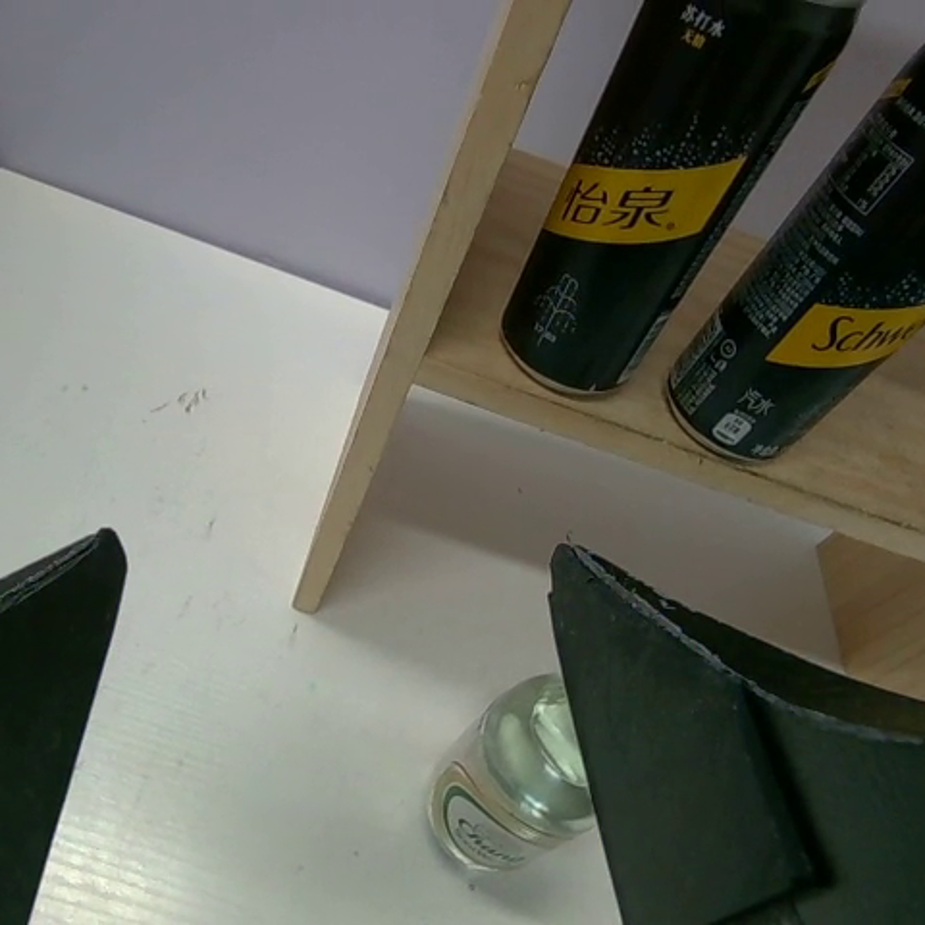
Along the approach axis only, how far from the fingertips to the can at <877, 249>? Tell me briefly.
0.114 m or so.

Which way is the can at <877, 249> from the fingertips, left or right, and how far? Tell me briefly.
For the can at <877, 249>: 0.159 m to the right.

